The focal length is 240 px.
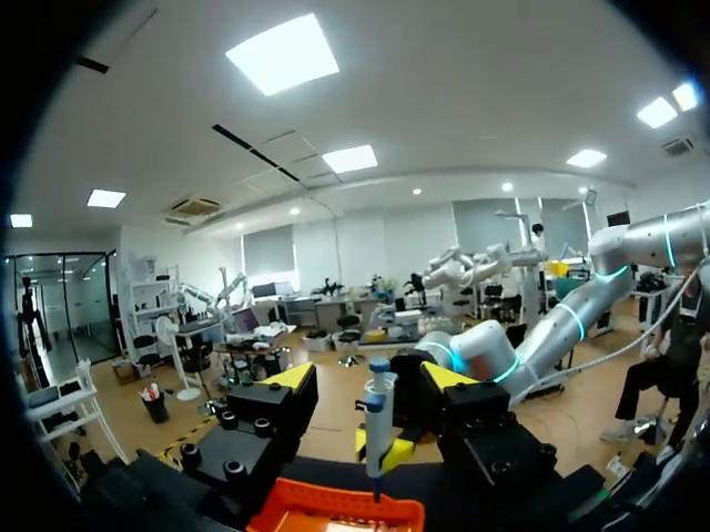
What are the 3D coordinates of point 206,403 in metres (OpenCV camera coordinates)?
(-1.682, 1.339, 1.801)

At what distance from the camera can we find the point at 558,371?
1.501 meters

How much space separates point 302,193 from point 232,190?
1.147 m

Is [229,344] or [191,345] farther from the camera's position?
[191,345]

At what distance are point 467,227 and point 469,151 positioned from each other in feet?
7.575

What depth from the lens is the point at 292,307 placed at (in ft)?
17.135

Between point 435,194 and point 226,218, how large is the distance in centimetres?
398.5

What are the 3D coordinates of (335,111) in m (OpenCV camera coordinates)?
(-0.265, -1.449, 1.668)

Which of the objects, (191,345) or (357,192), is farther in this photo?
(357,192)

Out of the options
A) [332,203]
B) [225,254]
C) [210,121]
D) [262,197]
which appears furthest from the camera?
[225,254]

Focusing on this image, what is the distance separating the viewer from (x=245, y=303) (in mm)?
2801

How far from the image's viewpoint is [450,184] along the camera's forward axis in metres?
3.650

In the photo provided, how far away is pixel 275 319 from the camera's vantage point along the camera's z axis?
16.166 ft

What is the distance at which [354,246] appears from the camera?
470.9cm

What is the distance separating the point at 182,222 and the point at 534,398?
5465 millimetres

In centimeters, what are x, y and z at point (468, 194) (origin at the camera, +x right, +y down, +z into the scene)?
(208.1, -168.7, 425.2)

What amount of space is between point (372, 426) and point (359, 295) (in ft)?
12.955

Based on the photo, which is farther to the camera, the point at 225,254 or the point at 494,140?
the point at 225,254

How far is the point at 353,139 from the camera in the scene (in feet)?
7.286

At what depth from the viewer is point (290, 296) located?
4.973 m

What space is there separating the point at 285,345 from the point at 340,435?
2773 millimetres

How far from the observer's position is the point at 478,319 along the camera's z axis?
4203 millimetres

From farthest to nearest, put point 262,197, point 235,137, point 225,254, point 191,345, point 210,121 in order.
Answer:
point 225,254, point 262,197, point 191,345, point 235,137, point 210,121
